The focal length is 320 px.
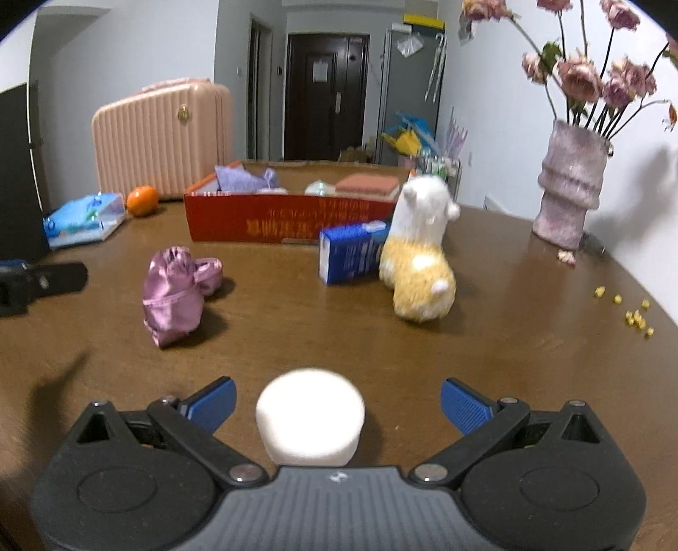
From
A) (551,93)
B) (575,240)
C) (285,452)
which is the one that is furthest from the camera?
(551,93)

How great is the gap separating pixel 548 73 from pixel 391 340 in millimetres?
513

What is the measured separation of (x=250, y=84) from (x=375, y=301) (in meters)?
3.75

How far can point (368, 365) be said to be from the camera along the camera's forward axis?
0.24 metres

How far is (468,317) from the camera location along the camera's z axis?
29.4cm

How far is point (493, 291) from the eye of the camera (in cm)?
33.6

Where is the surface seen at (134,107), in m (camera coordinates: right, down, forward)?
(-0.393, -0.379, 0.417)

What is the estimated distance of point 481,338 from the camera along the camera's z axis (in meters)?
0.27

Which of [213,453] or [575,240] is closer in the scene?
[213,453]

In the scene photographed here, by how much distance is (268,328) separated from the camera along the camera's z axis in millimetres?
262

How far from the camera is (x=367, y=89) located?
379.7 centimetres

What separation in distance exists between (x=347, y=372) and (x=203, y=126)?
500mm

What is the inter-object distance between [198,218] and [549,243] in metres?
0.60

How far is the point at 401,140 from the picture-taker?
2375mm

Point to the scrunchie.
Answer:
(178, 290)

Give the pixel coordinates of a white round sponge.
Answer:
(310, 422)

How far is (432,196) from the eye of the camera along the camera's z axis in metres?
0.26

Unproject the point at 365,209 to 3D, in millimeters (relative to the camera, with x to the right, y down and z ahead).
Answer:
(29, -113, 357)

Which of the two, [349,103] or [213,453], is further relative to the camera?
[349,103]
